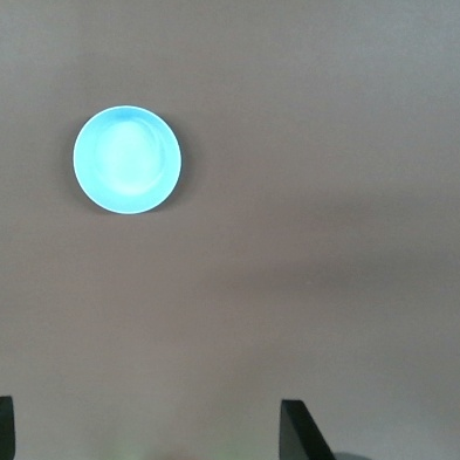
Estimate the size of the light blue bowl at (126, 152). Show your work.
True span ~ 12.2 cm
Edges: (127, 105), (127, 213)
Span in the image = 213 - 105 = 108 px
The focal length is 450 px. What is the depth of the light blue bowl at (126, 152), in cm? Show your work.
Distance from the camera = focal length * true span / span in the image = 450 * 12.2 / 108 = 50.8 cm
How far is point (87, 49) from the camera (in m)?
0.508
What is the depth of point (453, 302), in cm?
62.7
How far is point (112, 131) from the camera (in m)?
0.535
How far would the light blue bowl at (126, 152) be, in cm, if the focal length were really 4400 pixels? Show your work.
Distance from the camera = focal length * true span / span in the image = 4400 * 12.2 / 108 = 497.0 cm
